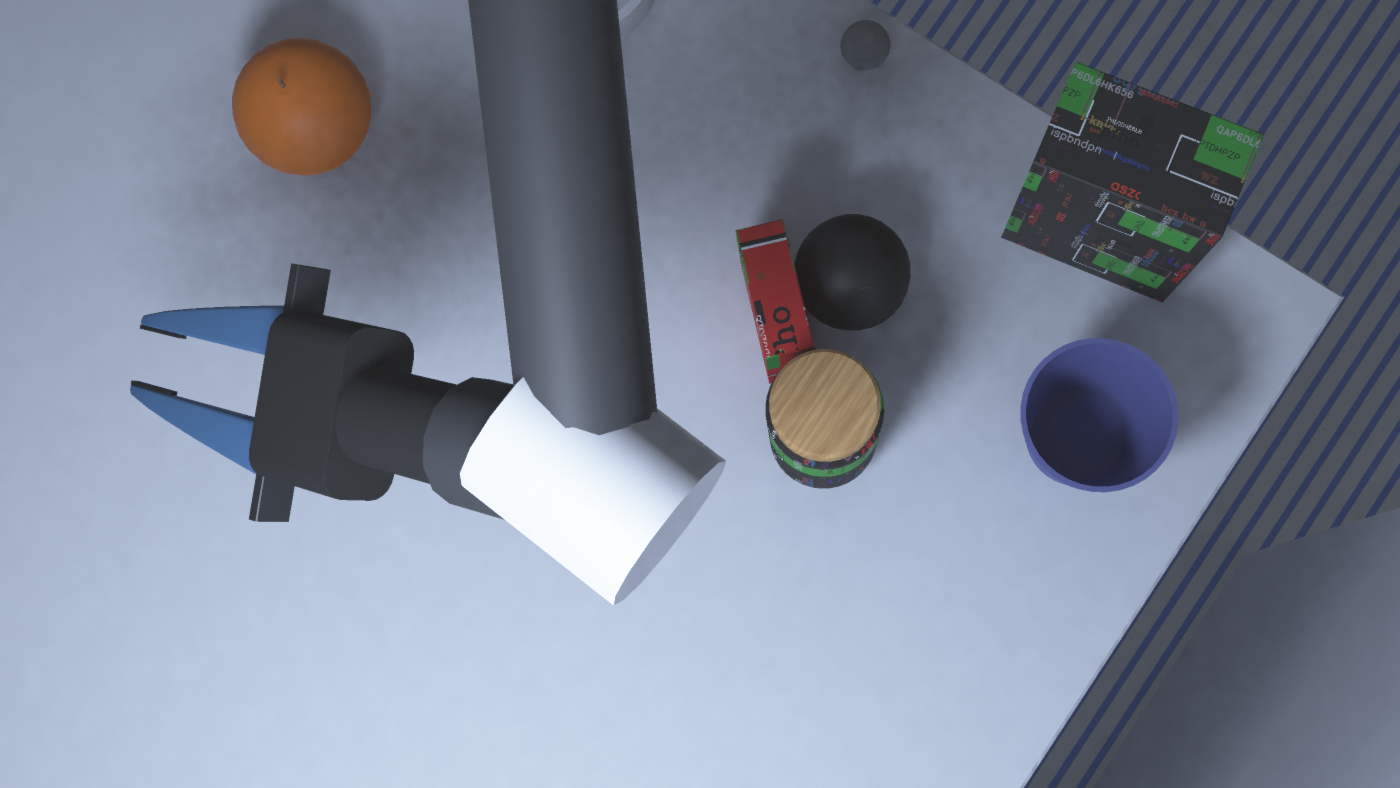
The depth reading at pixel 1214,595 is 71.5 inches.
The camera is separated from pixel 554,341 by 25.8 inches.
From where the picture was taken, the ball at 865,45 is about 40.2 inches away.
